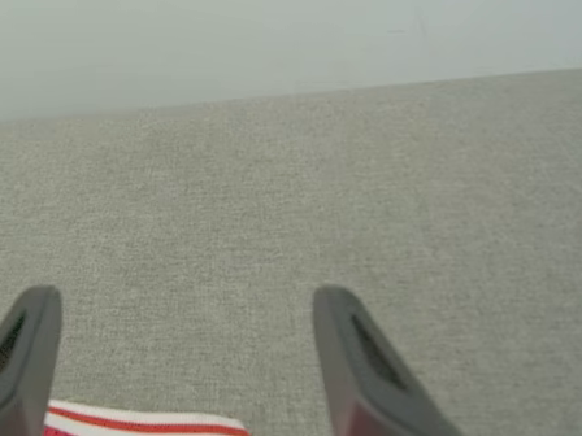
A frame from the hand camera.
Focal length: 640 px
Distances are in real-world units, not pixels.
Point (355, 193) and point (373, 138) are six centimetres apart.
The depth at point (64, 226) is thirty-two centimetres.
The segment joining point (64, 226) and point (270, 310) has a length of thirteen centimetres.
